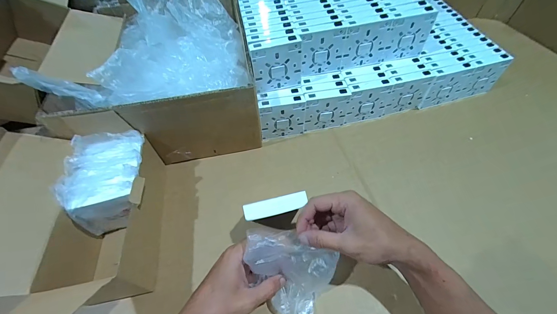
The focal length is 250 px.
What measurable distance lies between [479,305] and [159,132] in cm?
46.6

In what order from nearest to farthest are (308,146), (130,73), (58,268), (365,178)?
1. (58,268)
2. (130,73)
3. (365,178)
4. (308,146)

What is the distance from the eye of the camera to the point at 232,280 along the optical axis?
0.281 metres

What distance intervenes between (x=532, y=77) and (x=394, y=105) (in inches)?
21.71

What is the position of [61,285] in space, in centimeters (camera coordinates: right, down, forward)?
(-26.9, 15.9, 30.7)

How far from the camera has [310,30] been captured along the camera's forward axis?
1.378 ft

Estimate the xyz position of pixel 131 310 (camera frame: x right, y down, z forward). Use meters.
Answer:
(-0.198, 0.206, 0.334)

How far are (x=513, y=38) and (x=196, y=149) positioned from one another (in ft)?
3.090

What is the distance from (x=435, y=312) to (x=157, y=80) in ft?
1.591

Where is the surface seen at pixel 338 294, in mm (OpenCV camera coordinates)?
(81, 185, 334)

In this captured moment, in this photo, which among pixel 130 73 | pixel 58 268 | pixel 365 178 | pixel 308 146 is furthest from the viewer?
pixel 308 146

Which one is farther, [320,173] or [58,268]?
[320,173]

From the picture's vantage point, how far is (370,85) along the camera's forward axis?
46.5 centimetres

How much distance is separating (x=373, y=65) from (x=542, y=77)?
0.589 metres

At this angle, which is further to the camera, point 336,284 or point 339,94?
point 339,94

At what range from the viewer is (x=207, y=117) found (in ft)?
1.326

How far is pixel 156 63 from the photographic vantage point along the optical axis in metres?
0.430

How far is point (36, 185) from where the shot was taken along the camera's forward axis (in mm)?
351

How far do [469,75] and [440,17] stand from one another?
189 mm

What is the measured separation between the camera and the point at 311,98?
45.0 cm

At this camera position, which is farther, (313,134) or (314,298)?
(313,134)

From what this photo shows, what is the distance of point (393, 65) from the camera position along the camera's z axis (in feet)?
1.635

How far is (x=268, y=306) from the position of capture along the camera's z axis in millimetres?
330
